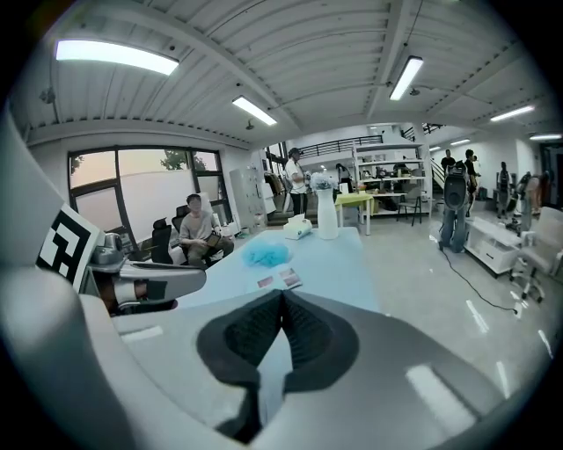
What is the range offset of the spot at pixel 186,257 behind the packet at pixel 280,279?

Roughly 127 centimeters.

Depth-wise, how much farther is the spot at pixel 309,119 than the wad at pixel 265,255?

Roughly 265 centimeters.

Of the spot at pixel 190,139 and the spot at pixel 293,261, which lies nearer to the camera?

The spot at pixel 293,261.

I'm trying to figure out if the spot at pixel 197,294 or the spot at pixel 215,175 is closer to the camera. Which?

The spot at pixel 197,294.

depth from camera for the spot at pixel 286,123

Roughly 324 centimeters.

